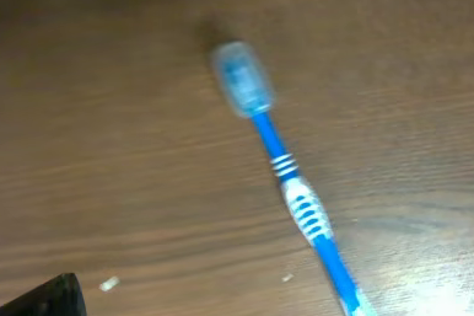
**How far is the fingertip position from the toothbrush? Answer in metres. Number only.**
0.126

